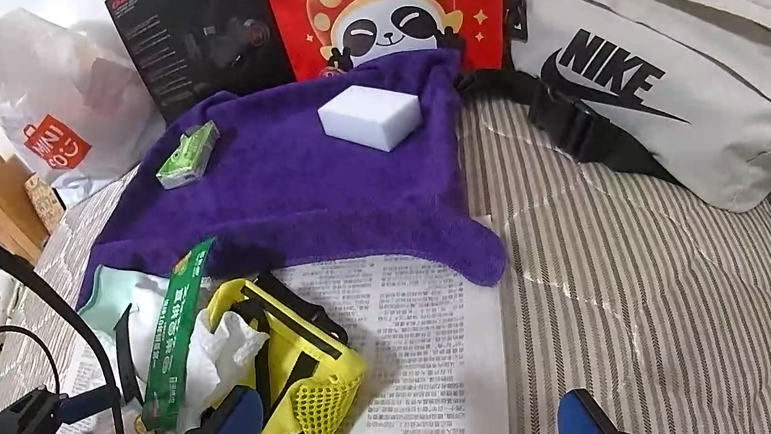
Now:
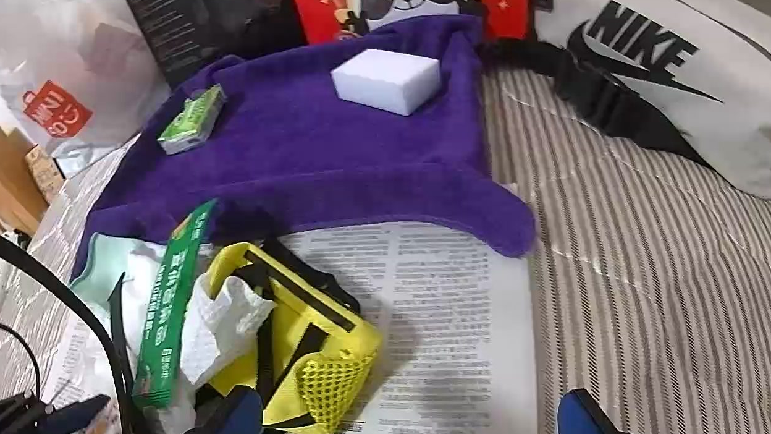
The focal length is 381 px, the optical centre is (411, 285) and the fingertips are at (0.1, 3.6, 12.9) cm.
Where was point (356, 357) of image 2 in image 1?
[343, 381]
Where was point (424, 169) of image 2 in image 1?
[404, 205]
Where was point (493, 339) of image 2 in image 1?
[468, 362]
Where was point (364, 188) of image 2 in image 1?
[348, 224]
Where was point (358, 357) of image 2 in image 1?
[344, 381]
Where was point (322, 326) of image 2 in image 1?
[313, 354]
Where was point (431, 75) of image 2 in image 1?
[411, 112]
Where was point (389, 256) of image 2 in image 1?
[373, 287]
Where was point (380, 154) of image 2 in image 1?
[364, 190]
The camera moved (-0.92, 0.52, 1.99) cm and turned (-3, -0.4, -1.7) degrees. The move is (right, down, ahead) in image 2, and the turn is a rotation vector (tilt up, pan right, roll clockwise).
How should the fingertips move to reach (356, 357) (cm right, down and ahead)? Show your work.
Match in image 1: (343, 381)
Lens distortion: too large to triangulate
Depth by eye: about 16.6 cm
Right of the camera = (x - centre x) * depth / focal length = (356 - 411) * 16.6 / 381 = -2.4 cm
Down from the camera = (y - centre y) * depth / focal length = (357 - 285) * 16.6 / 381 = 3.1 cm
From the fingertips = (right, down, depth) - fingertips = (-2.4, 3.1, 16.6) - (0.1, 3.6, 12.9) = (-2.5, -0.5, 3.7) cm
Is that point where the fingertips would close? no
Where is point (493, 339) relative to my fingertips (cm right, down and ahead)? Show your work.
Match in image 1: (468, 362)
Lens distortion: small
With the camera's turn undone = (468, 362) rotated by (3, 0.4, 1.7) degrees = (468, 343)
Shift in x = 468 - 493 = -25 px
Pixels from centre = 468 - 411 = 57 px
Depth = (focal length * move right - pixels from centre * move ahead) / shift = (381 * (-0.92) - 57 * 1.99) / (-25) = (-350.52 - 113.43) / (-25) = -463.95 / (-25) = 18.6 cm
Right of the camera = (x - centre x) * depth / focal length = (493 - 411) * 18.6 / 381 = 4.0 cm
Down from the camera = (y - centre y) * depth / focal length = (339 - 285) * 18.6 / 381 = 2.6 cm
From the fingertips = (right, down, depth) - fingertips = (4.0, 2.6, 18.6) - (0.1, 3.6, 12.9) = (3.9, -1.0, 5.7) cm
Is that point where the fingertips would close? no
